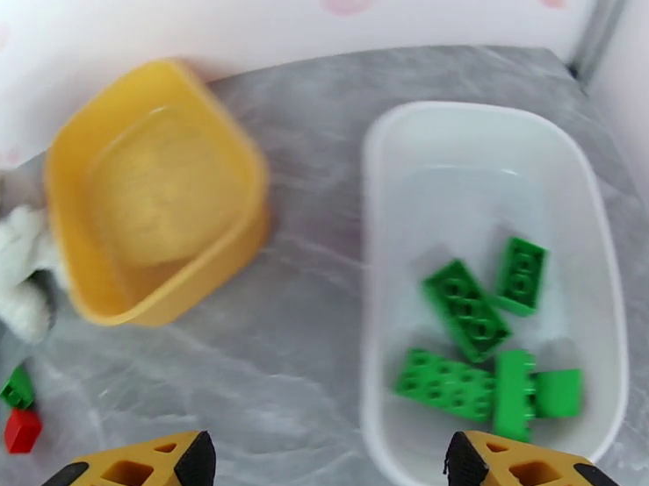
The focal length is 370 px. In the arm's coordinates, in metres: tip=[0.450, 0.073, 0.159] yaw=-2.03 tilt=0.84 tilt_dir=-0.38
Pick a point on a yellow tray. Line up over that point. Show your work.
Yellow tray: pixel (156, 194)
Spot straight below the gripper: (352, 423)
Gap right in the image ≈ -0.167 m
Gap up in the image ≈ 0.185 m
Image right, in the arm's axes = (cos(yaw), sin(yaw)) = (cos(-2.03), sin(-2.03)) = (-0.443, -0.896)
Image up, in the arm's axes = (-sin(yaw), cos(yaw)) = (0.896, -0.443)
Move = gap right × image right + gap up × image up = -0.167 × (-0.443, -0.896) + 0.185 × (0.896, -0.443) = (0.240, 0.068) m
New position = tip + move = (0.450, 0.073) + (0.240, 0.068) = (0.690, 0.141) m
Length of the move = √(0.240² + 0.068²) = 0.249 m
Lined up to begin with (within 0.02 m)? 0.249 ≥ 0.02, so no
